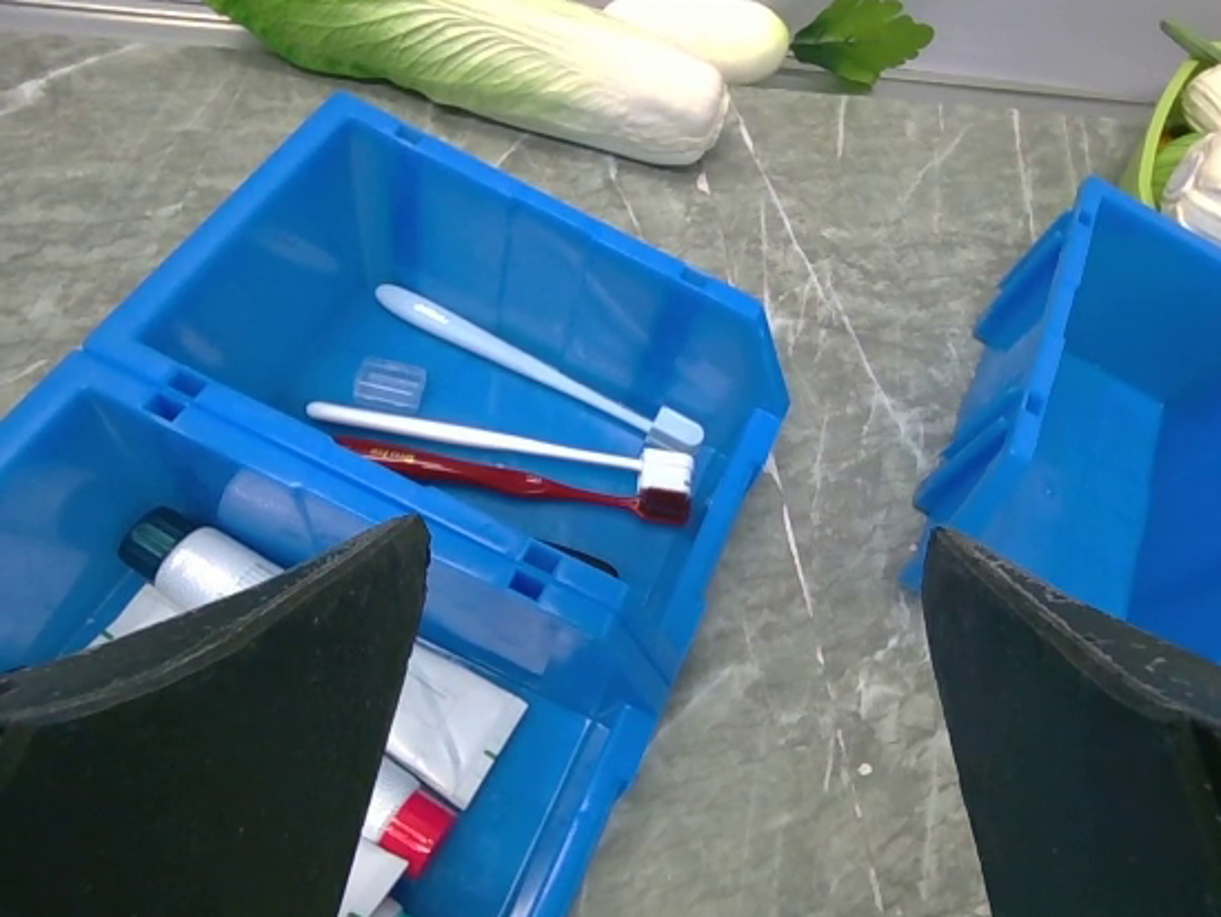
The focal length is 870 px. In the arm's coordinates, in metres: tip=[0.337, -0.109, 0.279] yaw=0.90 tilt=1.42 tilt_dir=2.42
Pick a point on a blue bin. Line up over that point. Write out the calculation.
Blue bin: pixel (174, 411)
Spot straight below the gripper: (526, 781)
Error right in the image: about -0.140 m
Error up in the image: about 0.094 m
Image right, in the arm's axes = (cos(yaw), sin(yaw)) = (cos(0.90), sin(0.90)) = (0.622, 0.783)
Image up, in the arm's axes = (-sin(yaw), cos(yaw)) = (-0.783, 0.622)
Move = error right * image right + error up * image up = -0.140 * (0.622, 0.783) + 0.094 * (-0.783, 0.622) = (-0.161, -0.051) m
Target = tip + move = (0.337, -0.109) + (-0.161, -0.051) = (0.176, -0.160) m
Distance to move = sqrt((-0.161)^2 + (-0.051)^2) = 0.169 m
Lined up to begin with (within 0.02 m)? 0.169 >= 0.02, so no
